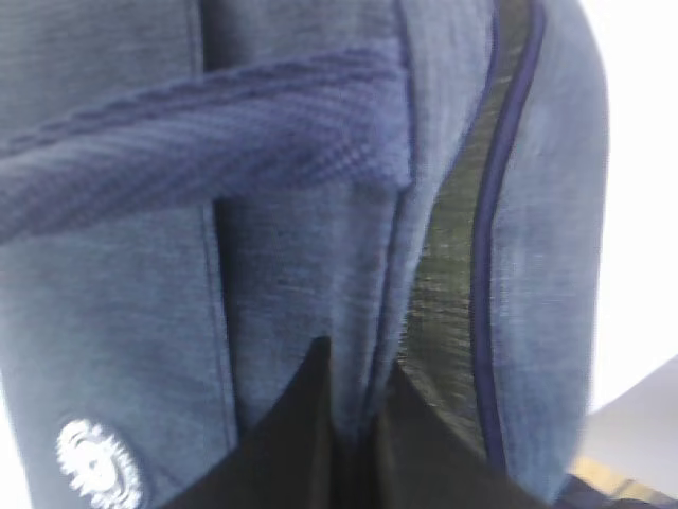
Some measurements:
From the viewpoint of this photo, point (286,452) is 7 cm away.
The estimated depth of point (304,429) from the camera is 8 cm.
The camera is separated from point (237,473) by 7 cm.
The camera depth at point (316,422) is 8 cm.
The 3D distance between point (394,398) and point (289,444) comes to 2 cm.
The z-distance from the camera to point (394,398) is 9 cm.
The image puts point (289,444) at a depth of 8 cm.
